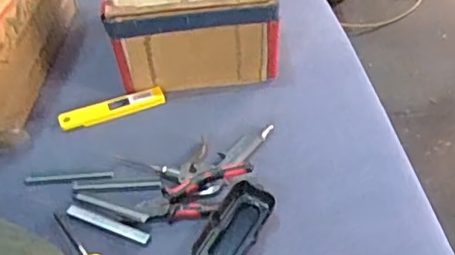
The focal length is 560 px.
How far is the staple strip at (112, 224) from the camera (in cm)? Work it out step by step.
Opposite edges: (66, 208), (150, 241)
Real span ~ 9.9 cm
Span in pixels = sqrt((150 - 66)**2 + (241 - 208)**2) = 90 px
Distance from the camera = focal length * real span / span in pixels = 560 * 9.9 / 90 = 61.6 cm
